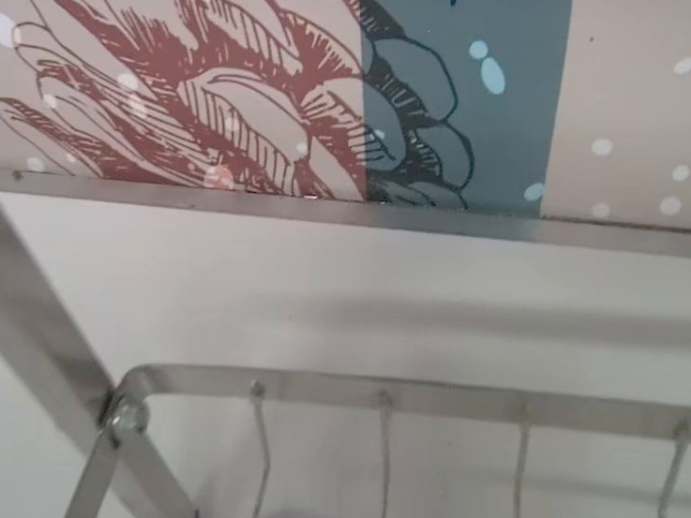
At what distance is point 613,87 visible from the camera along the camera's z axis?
280 mm

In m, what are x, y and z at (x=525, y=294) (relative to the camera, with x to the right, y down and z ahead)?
(0.074, 0.015, 0.269)

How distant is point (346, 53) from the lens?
295 millimetres

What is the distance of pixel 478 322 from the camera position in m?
0.26

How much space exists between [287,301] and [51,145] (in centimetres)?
19.3

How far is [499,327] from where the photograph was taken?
0.851 feet

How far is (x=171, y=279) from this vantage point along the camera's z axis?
28.8 centimetres

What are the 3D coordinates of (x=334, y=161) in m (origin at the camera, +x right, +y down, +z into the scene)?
(-0.007, -0.046, 0.333)

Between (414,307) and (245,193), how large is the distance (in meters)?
0.12

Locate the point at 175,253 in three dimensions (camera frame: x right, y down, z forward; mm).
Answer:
(-82, -2, 299)

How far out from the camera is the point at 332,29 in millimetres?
289

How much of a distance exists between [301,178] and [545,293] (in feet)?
0.46

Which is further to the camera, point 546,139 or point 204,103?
point 204,103

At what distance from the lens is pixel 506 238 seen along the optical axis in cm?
30.6

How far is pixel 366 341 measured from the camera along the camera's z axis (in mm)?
259

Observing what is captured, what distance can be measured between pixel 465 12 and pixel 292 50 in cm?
7.9

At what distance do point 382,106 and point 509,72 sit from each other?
59 mm

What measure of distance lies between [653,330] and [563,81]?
0.344 ft

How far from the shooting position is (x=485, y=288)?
10.72 inches
